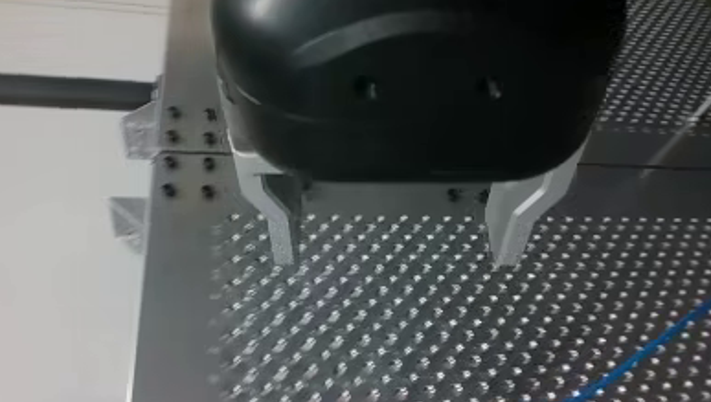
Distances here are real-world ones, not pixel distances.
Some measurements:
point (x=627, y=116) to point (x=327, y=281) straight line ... 42.1 centimeters
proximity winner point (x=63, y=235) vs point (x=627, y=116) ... Point (x=63, y=235)
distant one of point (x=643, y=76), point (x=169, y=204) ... Point (x=643, y=76)
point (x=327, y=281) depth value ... 41.9 centimeters
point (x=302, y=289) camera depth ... 41.2 centimeters
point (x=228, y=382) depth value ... 35.6 centimeters
